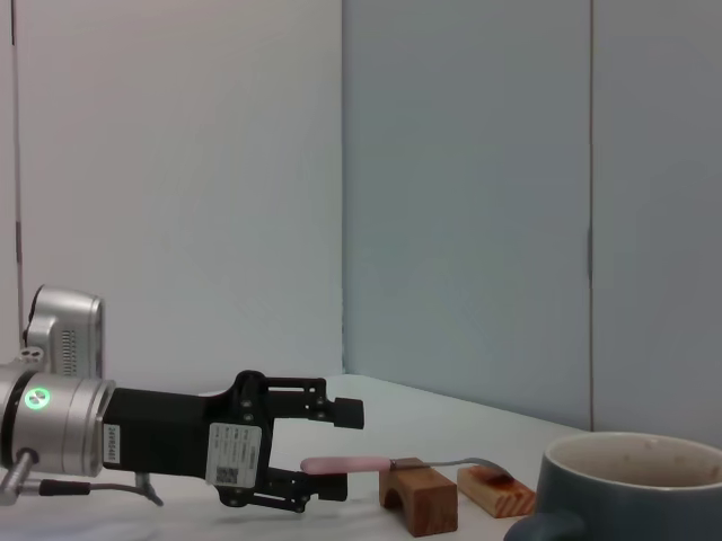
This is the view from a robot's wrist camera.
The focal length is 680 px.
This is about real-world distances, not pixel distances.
Q1. Distance, pixel column 467, row 120 to pixel column 23, row 38? Answer in a sentence.
A1. Measured point to point, pixel column 467, row 120 and pixel column 23, row 38 are 0.489 m apart.

Q2. Distance, pixel column 452, row 100 to pixel column 329, row 72? Answer in a sentence.
A2. Measured point to point, pixel column 452, row 100 and pixel column 329, row 72 are 0.224 m apart.

Q3. Distance, pixel column 631, row 166 to pixel column 230, row 355? Answer in a sentence.
A3. Measured point to point, pixel column 631, row 166 and pixel column 230, row 355 are 0.523 m apart.

Q4. What depth does the camera see pixel column 631, row 166 at? Answer in a sentence.
A4. The depth of pixel column 631, row 166 is 0.625 m.

Q5. I want to know how far pixel column 452, row 100 is from the camera. Answer in a sentence.
A5. The camera is separated from pixel column 452, row 100 by 0.794 m.

Q6. Give me the range from the camera to pixel column 329, row 72. Answer in a sentence.
A6. From where the picture was taken, pixel column 329, row 72 is about 0.941 m away.

Q7. Tell me the distance between the camera and pixel column 23, row 38. Answer in a sentence.
A7. From the viewpoint of this photo, pixel column 23, row 38 is 0.735 m away.

Q8. Need depth of pixel column 230, row 355 from the camera. Answer in a sentence.
A8. Pixel column 230, row 355 has a depth from the camera of 0.871 m.

